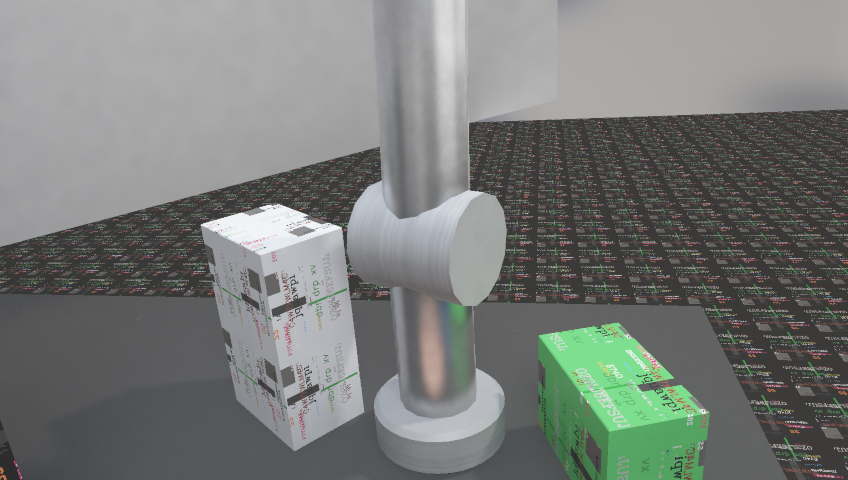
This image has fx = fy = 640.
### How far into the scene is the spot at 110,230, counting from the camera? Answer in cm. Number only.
303.3

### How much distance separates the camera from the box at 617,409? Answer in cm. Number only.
37.7

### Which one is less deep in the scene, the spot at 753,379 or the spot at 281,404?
spot at 281,404

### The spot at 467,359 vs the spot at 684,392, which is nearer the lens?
spot at 684,392

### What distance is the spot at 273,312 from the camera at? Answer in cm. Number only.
44.1

